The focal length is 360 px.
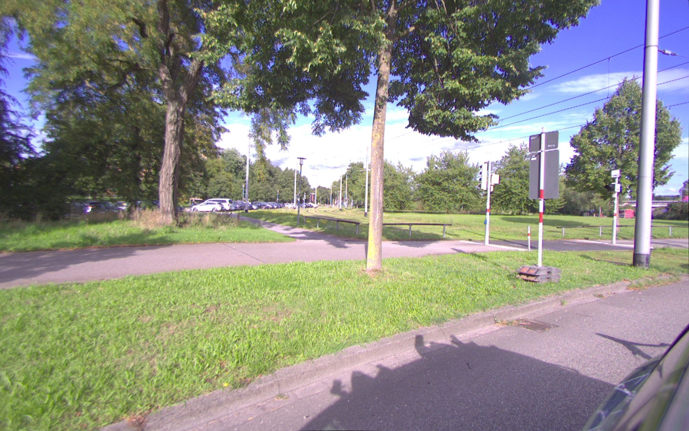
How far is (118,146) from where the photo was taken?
1717 centimetres

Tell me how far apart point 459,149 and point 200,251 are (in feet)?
166

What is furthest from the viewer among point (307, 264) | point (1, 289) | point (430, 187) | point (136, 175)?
point (430, 187)

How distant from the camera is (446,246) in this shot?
13.3 metres

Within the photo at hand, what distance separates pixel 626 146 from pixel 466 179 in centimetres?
2838

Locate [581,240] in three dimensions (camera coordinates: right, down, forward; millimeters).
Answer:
(12669, 1446, 18668)

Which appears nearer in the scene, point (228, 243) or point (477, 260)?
point (477, 260)

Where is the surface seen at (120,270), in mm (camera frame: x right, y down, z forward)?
(-4312, 1111, 7004)

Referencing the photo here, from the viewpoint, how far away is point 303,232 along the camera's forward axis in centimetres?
1706

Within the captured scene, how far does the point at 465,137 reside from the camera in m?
7.68

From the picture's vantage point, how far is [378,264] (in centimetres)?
841

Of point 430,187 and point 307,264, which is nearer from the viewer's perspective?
point 307,264

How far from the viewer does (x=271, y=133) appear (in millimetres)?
14069

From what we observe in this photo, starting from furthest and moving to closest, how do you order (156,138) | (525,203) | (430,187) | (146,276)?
(430,187), (525,203), (156,138), (146,276)

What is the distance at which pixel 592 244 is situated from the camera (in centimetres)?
1657

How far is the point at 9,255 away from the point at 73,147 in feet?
42.9

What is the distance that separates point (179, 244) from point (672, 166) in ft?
90.3

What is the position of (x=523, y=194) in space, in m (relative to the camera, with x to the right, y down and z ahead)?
(23.94, -2.06, 46.46)

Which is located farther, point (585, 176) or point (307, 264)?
point (585, 176)

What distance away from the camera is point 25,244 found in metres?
8.64

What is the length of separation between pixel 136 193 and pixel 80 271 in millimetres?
14553

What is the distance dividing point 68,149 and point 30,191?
14.0ft

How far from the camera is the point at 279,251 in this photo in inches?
401
